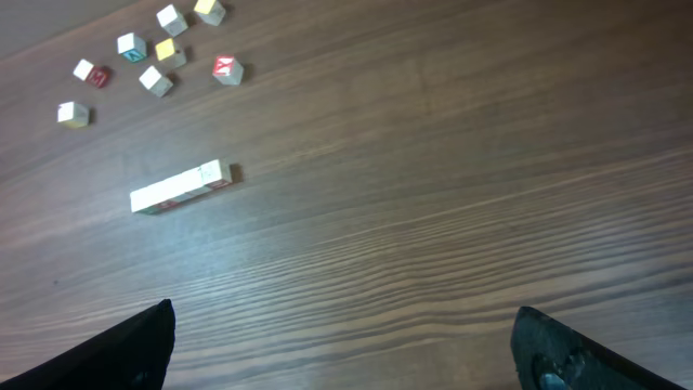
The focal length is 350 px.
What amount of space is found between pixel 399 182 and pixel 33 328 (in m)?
0.60

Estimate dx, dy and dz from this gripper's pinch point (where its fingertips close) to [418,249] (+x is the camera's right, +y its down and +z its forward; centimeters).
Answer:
(9.4, 3.5, 34.5)

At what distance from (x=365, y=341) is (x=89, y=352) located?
0.40 m

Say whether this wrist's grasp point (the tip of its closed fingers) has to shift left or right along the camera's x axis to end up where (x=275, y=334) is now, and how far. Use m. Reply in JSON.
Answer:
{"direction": "left", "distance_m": 0.088}

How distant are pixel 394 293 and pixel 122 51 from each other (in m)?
0.57

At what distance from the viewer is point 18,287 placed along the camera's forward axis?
1.835ft

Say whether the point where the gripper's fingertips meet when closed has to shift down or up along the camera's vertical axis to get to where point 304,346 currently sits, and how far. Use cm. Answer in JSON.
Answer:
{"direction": "down", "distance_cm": 15.9}

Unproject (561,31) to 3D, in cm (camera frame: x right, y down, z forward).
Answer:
(28.4, -21.1, 45.2)

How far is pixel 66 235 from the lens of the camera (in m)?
0.56

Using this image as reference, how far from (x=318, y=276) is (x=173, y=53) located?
0.41 m

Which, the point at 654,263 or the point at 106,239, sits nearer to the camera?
the point at 654,263

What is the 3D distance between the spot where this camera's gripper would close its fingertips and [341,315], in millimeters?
369

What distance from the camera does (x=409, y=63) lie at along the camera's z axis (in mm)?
489

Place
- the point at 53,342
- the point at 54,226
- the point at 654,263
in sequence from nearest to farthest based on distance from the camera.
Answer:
the point at 654,263
the point at 53,342
the point at 54,226

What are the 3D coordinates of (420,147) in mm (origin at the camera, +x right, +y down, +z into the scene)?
(102, -61, 463)

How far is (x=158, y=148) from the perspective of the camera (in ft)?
1.81

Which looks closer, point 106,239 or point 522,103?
point 522,103

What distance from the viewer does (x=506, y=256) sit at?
41.7cm

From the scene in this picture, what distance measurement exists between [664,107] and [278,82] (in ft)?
1.62

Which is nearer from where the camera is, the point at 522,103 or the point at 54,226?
the point at 522,103

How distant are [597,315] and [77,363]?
473 millimetres

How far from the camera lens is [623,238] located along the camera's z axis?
0.39m

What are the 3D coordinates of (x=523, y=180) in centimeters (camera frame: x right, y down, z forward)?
(22.1, -1.7, 42.8)

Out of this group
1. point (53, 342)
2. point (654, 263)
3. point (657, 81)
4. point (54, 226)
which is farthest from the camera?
point (54, 226)

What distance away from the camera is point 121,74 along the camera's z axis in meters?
0.60

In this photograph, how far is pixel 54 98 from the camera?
62.2 centimetres

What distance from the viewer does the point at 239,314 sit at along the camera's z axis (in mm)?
473
